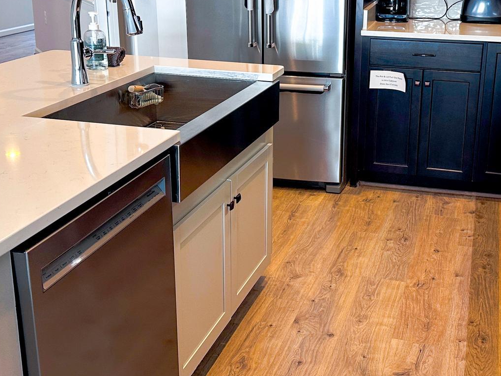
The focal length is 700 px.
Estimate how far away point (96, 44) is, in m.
2.641
